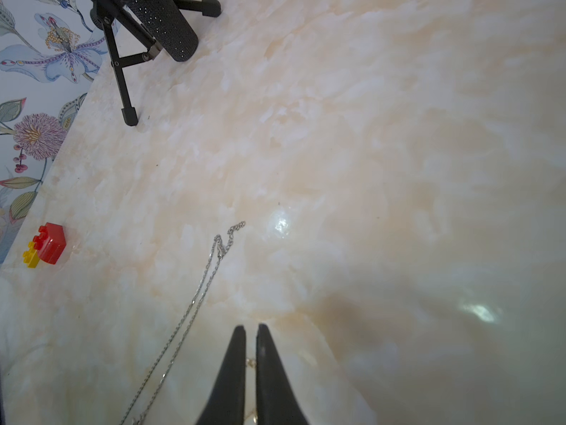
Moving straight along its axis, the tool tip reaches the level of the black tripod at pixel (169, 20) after 0.247 metres.
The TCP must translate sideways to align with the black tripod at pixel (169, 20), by 0.089 metres left.
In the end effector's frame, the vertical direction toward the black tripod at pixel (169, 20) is up.
